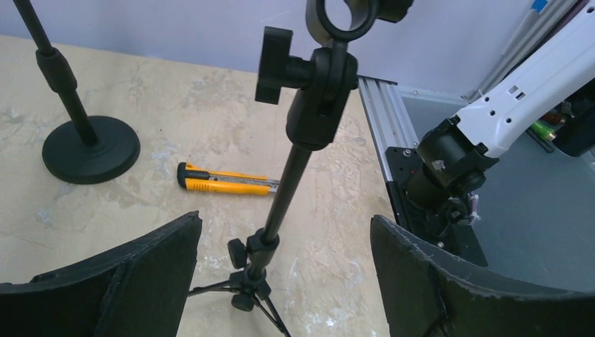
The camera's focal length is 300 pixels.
Prompt: From where this photo was taken, how far away is point (454,108)? Report lengths in cm.
Response: Around 67.3 centimetres

Prompt: From where this photo was taken, how far away is point (363,269)? Report lengths in cm.
Response: Around 39.7 centimetres

Prompt: From where this photo was taken, how far away is point (190,319)? Report lengths in cm.
Response: Around 31.6 centimetres

Prompt: From where this photo was taken, how far away is point (170,257)? Report lengths in cm.
Response: Around 11.1 centimetres

Prompt: From where this photo was taken, how far away is point (344,192)? Report lengths in cm.
Response: Around 46.6 centimetres

Prompt: From where this photo was taken, how far away is point (458,132)? Report lengths in cm.
Response: Around 36.6 centimetres

Prompt: For this image, determine the depth of point (178,154). Report lengths in cm.
Response: Around 43.5 centimetres

